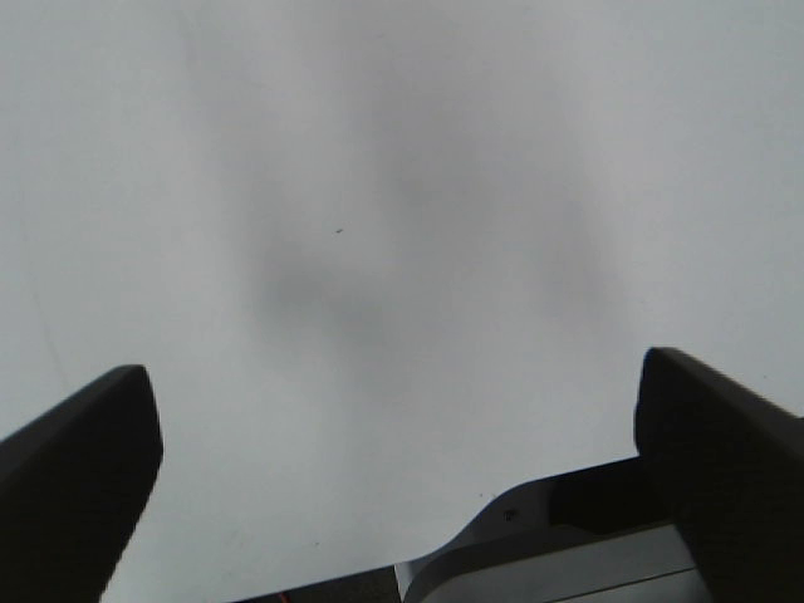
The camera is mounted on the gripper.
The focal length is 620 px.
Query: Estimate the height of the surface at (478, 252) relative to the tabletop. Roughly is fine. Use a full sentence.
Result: Relative to the tabletop, the height of the surface at (478, 252) is 0 cm.
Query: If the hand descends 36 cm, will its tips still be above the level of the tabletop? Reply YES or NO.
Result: NO
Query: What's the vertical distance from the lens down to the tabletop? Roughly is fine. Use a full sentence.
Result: The camera is 28 cm above the tabletop.
